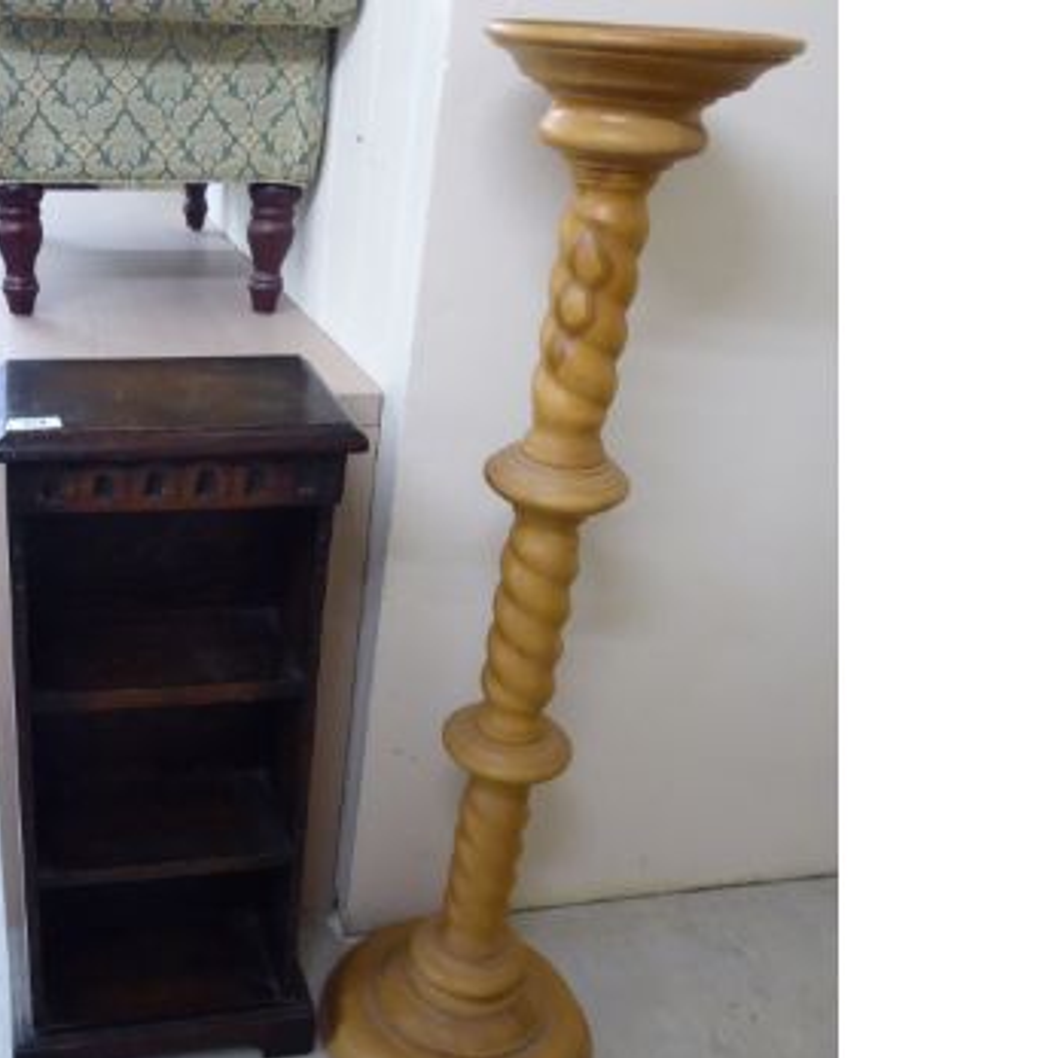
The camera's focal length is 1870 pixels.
spatial distance the dark stained oak bookcase at pixel (x=163, y=699) to the round dish top at pixel (x=647, y=41):
2.5 ft
the bookcase top panel depth from viewpoint:
5.8 ft
farther target (the wooden plant stand, the round dish top):
the wooden plant stand
farther item, the spot at (x=278, y=68) vs the spot at (x=538, y=480):
the spot at (x=278, y=68)
